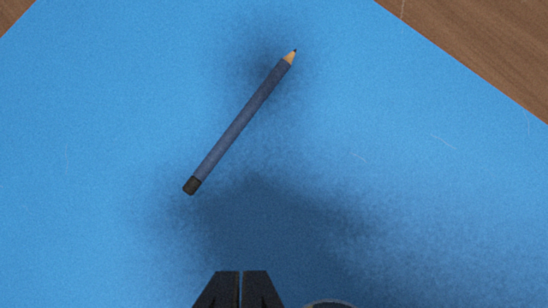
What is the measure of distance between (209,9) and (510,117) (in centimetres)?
16.9

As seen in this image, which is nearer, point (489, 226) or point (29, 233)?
point (489, 226)

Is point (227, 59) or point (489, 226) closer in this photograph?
point (489, 226)

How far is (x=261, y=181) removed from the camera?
25.0cm

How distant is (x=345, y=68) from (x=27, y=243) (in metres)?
0.192

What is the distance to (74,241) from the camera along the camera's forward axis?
255 mm

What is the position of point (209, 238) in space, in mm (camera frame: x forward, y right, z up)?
(248, -33, -43)

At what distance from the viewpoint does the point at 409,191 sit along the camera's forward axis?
0.793 ft

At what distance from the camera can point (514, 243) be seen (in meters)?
0.232

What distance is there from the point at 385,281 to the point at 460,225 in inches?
1.81

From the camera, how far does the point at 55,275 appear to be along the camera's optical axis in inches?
9.93

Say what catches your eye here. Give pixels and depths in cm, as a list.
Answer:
- pen (238, 124): 25.0 cm

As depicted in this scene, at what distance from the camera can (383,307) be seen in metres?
0.232

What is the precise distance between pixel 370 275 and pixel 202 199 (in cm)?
9.3

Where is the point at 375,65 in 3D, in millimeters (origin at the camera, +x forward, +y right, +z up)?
(256, 54, 47)

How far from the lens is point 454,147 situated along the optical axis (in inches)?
9.58

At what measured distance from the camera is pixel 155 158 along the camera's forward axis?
0.259 meters
